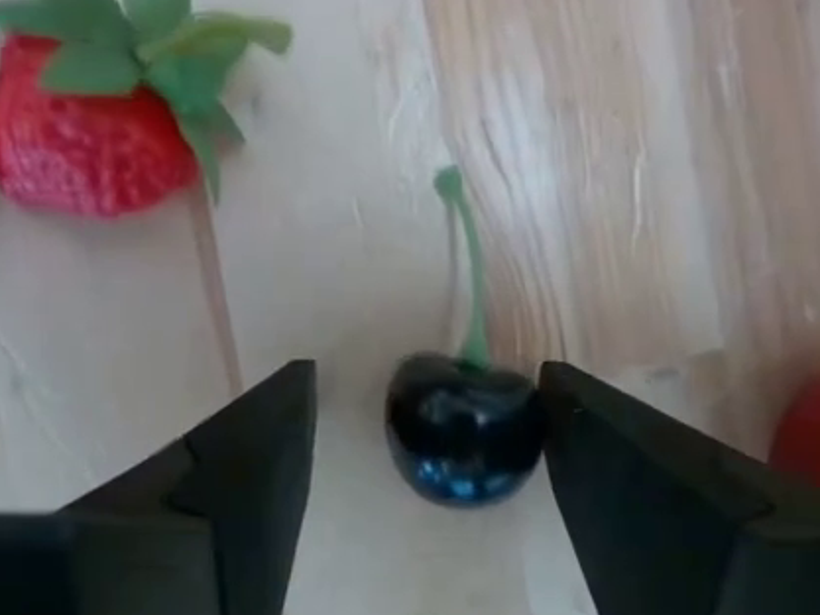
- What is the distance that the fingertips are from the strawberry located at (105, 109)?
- 0.066 m
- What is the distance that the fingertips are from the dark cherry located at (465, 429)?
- 0.012 m
